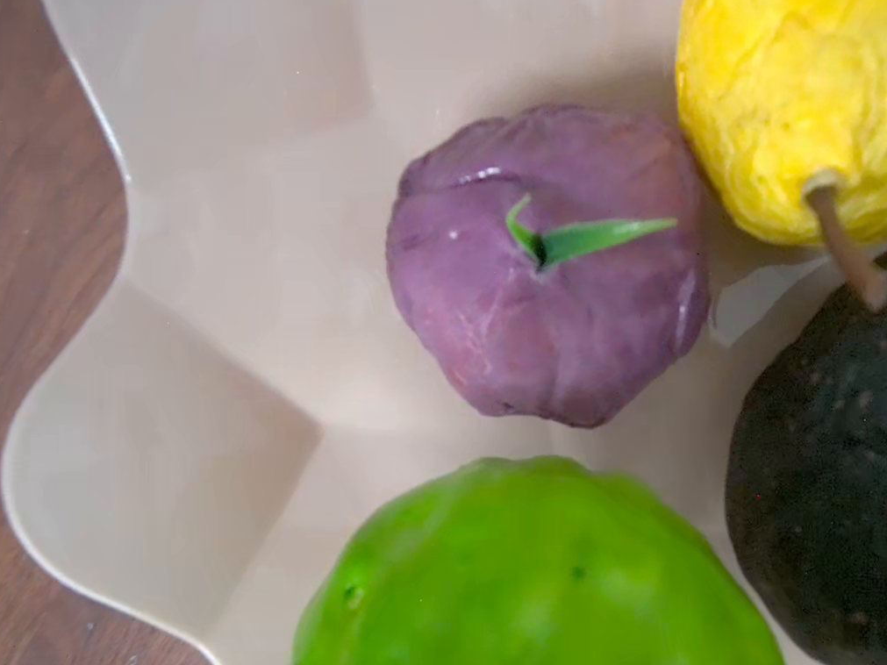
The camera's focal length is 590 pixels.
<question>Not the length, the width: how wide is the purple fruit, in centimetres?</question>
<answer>The physical width of the purple fruit comes out to 5cm.</answer>
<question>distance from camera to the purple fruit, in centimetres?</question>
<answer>The purple fruit sits 9cm from the camera.</answer>
